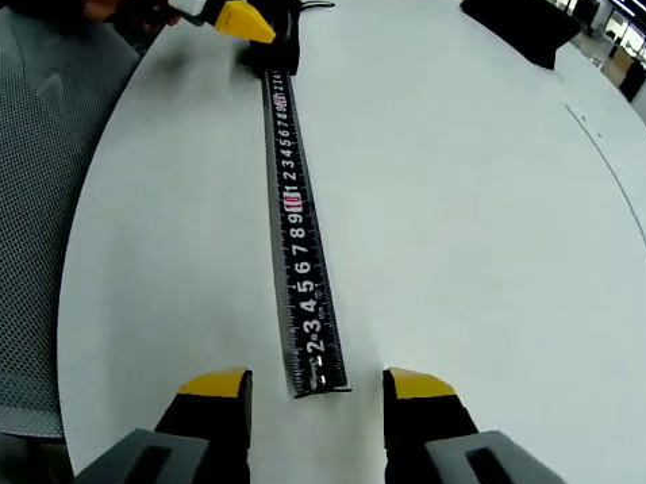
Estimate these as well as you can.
[INFO] the black tape measure aperture needed: 2.6 cm
